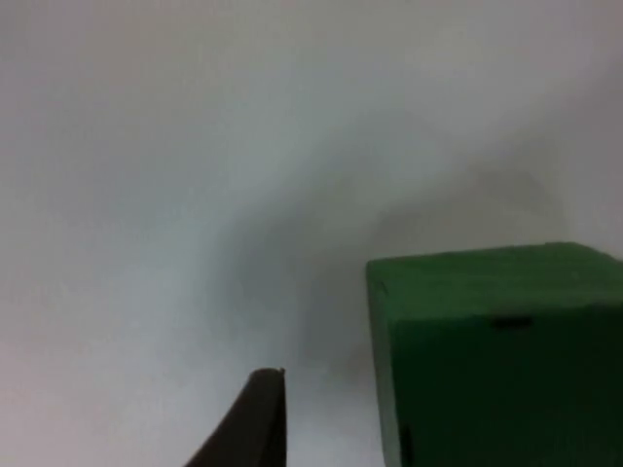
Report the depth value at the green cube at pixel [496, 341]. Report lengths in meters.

0.095 meters

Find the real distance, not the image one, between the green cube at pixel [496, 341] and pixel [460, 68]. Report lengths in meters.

0.070 meters

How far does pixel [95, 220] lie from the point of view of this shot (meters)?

0.142 meters

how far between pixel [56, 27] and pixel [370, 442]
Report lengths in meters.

0.124 meters

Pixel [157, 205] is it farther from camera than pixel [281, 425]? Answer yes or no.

yes

